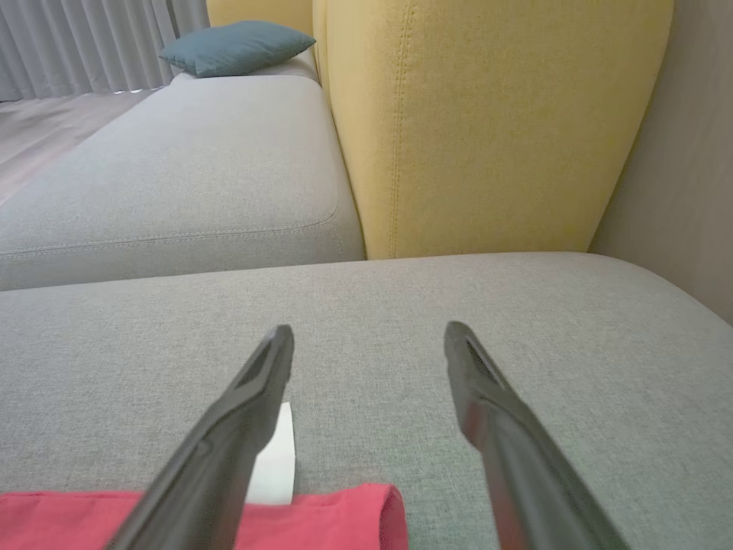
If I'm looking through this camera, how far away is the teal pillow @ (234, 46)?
138.6 centimeters
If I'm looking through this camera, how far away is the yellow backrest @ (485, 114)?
39.1 centimeters
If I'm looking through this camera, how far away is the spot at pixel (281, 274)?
36.3 centimeters
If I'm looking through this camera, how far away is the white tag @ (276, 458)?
18.8 centimeters
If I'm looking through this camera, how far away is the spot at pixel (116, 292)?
33.5 centimeters
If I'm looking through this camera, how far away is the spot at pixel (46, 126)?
231.5 centimeters
